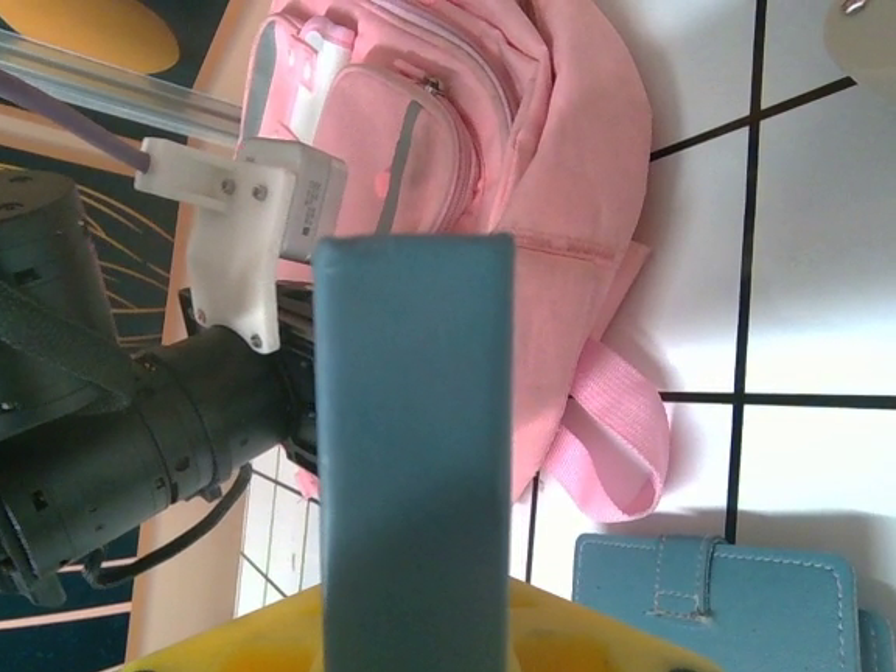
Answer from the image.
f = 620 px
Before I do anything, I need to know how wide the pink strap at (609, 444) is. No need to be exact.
4 cm
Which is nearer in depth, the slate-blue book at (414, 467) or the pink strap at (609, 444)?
the slate-blue book
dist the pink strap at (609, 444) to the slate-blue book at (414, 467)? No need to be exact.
21 cm
